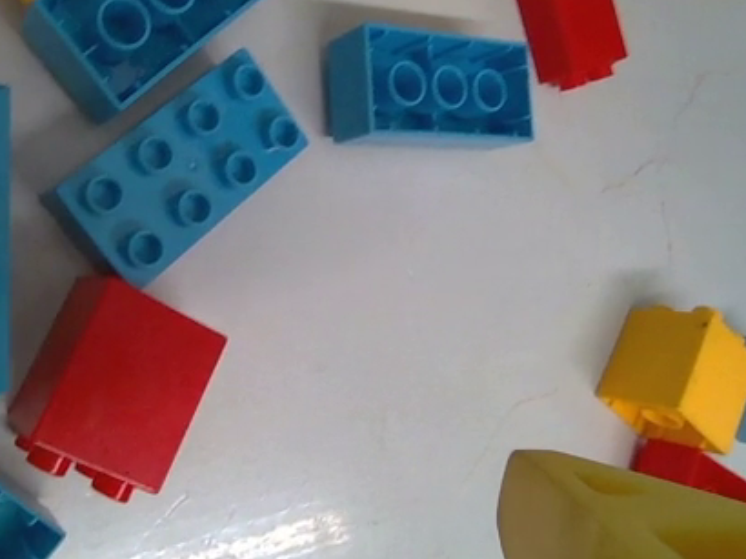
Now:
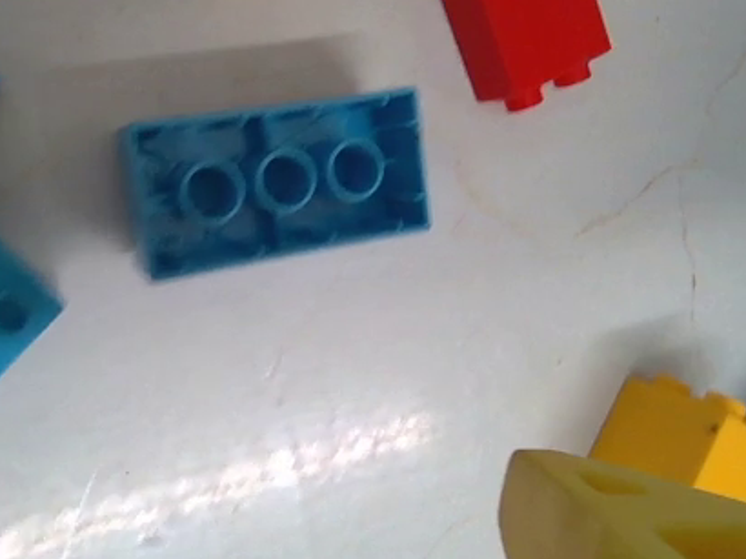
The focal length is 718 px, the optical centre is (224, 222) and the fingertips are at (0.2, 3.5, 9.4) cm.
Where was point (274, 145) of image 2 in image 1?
[444, 61]
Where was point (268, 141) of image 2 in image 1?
[439, 59]
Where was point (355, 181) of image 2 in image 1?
[489, 98]
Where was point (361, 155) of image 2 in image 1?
[493, 82]
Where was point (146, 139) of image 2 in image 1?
[374, 37]
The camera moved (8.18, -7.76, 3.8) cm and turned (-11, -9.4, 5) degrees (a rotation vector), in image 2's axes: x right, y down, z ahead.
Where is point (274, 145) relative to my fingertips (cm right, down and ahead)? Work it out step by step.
Match in image 1: (444, 61)
Lens distortion: small
Without the rotation = (444, 61) rotated by (11, 9.4, -5) degrees = (579, -137)
Disparity in x = 579 - 274 = 305 px
Pixels from centre = 579 - 224 = 355 px
Depth = (focal length * move right - pixels from centre * move ahead) / disparity = (718 * 8.18 - 355 * 3.8) / 305 = (5873.24 - 1349) / 305 = 4524.24 / 305 = 14.8 cm
Right of the camera = (x - centre x) * depth / focal length = (274 - 224) * 14.8 / 718 = 1.0 cm
Down from the camera = (y - centre y) * depth / focal length = (145 - 222) * 14.8 / 718 = -1.6 cm
Offset = (right, down, depth) - fingertips = (1.0, -1.6, 14.8) - (0.2, 3.5, 9.4) = (0.8, -5.1, 5.4) cm
Between the fingers? no
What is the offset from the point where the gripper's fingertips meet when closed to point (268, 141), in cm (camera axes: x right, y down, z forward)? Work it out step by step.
Match in image 1: (439, 59)
Lens distortion: small
Without the rotation = (439, 59) rotated by (11, 9.4, -5) degrees = (572, -139)
Disparity in x = 572 - 268 = 304 px
Pixels from centre = 572 - 224 = 348 px
Depth = (focal length * move right - pixels from centre * move ahead) / disparity = (718 * 8.18 - 348 * 3.8) / 304 = (5873.24 - 1322.4) / 304 = 4550.84 / 304 = 15.0 cm
Right of the camera = (x - centre x) * depth / focal length = (268 - 224) * 15.0 / 718 = 0.9 cm
Down from the camera = (y - centre y) * depth / focal length = (141 - 222) * 15.0 / 718 = -1.7 cm
Offset = (right, down, depth) - fingertips = (0.9, -1.7, 15.0) - (0.2, 3.5, 9.4) = (0.7, -5.2, 5.6) cm
Between the fingers? no
